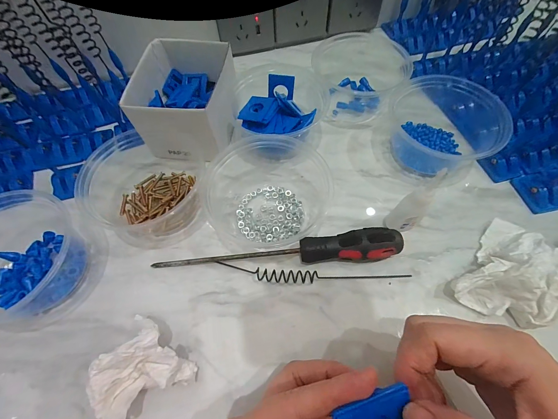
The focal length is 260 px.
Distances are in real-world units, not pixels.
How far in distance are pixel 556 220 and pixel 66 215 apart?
51.5 centimetres

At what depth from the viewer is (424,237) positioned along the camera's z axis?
0.271 meters

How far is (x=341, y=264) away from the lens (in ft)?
0.858

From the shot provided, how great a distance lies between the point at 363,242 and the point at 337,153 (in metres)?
0.129

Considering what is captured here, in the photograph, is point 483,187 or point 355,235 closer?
point 355,235

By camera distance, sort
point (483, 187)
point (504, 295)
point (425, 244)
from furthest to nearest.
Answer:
point (483, 187), point (425, 244), point (504, 295)

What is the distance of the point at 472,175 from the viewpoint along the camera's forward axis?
0.303 m

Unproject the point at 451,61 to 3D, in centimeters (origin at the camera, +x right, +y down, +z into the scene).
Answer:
(24.5, -21.0, 37.5)

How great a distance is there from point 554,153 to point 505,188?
7.2 centimetres

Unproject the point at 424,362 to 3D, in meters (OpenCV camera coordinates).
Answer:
(0.083, 0.087, 0.150)

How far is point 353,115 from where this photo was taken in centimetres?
35.2

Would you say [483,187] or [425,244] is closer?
[425,244]

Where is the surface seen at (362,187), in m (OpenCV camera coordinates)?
(0.095, -0.025, 0.300)

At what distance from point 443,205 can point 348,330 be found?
0.556ft

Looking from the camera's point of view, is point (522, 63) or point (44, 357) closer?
point (44, 357)

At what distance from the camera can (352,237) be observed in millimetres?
244

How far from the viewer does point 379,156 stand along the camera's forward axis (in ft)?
1.055

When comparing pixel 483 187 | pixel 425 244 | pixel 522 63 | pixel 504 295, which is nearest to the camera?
pixel 504 295

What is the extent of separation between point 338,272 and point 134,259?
8.14 inches

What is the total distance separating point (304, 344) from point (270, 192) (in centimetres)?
15.5

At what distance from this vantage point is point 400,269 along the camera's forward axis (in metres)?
0.256

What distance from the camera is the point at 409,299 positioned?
242 mm

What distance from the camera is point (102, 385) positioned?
0.192m
